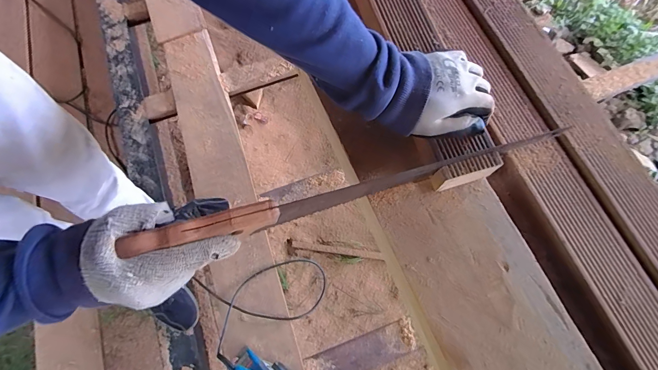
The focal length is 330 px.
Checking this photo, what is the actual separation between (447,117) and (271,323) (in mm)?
797

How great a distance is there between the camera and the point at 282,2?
0.902 ft

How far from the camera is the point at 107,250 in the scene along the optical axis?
0.280m

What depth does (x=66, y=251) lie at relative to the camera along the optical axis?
29.6 centimetres

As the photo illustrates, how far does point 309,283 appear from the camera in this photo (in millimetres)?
1816

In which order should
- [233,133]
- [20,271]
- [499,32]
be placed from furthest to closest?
[233,133]
[499,32]
[20,271]

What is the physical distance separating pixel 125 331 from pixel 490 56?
203.9 centimetres

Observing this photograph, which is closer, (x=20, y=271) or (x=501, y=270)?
(x=20, y=271)

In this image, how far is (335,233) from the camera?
1.912 m

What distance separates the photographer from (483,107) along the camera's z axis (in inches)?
14.17

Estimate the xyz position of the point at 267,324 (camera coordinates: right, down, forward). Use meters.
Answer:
(-0.174, 0.395, 0.926)

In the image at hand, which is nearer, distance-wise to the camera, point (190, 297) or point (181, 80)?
point (190, 297)

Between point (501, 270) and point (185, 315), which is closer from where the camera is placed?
point (501, 270)

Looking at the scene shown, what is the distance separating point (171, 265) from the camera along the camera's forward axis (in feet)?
0.935

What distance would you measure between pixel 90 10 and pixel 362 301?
1.949m

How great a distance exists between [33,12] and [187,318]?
1.642m

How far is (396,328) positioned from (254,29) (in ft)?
2.876

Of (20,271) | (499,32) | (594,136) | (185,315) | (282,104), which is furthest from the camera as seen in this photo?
(282,104)

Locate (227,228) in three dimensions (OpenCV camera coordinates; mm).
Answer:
(-95, 40, 304)

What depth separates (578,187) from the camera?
0.411 m

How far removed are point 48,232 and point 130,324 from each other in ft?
5.751

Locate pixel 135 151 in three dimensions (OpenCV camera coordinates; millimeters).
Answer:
(-663, -116, 1120)

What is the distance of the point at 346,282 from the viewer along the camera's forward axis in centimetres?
181.7
